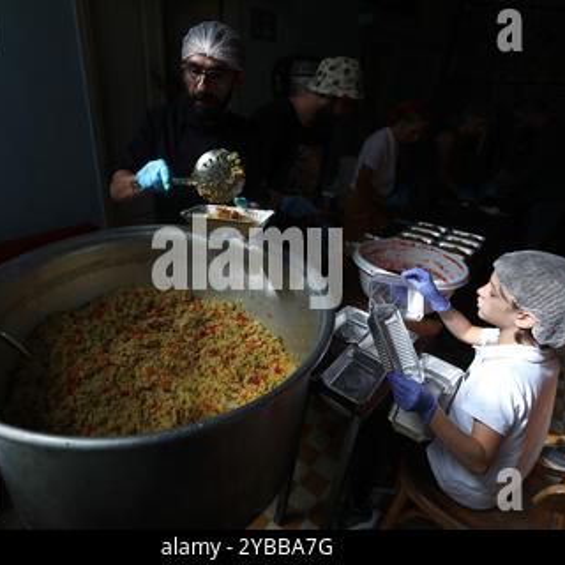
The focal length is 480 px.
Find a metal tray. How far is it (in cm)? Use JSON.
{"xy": [230, 221], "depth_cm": 141.5}
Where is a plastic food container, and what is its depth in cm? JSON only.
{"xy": [408, 258], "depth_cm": 168.6}
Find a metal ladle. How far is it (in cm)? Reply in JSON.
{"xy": [216, 177], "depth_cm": 147.6}
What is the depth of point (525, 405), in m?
1.120
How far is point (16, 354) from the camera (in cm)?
126.7
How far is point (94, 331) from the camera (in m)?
1.389
